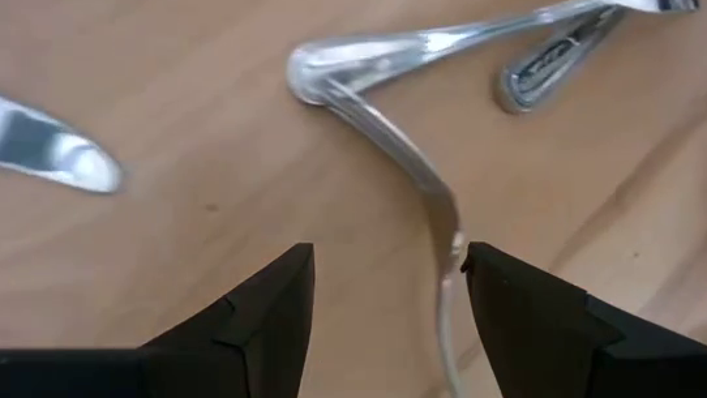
Question: So how far away from us is the fork handle at (377, 122) in this picture? (Unit: cm) Round it. Number only.
Answer: 15

Question: From this vantage point, how far off is the spot at (672, 115)? (Unit: cm) Round it. Number only.
Answer: 19

Question: Looking at this photo, what's the depth of the spot at (269, 101)? (Unit: cm) Round it. Number only.
Answer: 14

Question: How far is it from the fork handle at (377, 122) over to the spot at (269, 101)? (Unit: cm) Round it. Number only.
Answer: 4

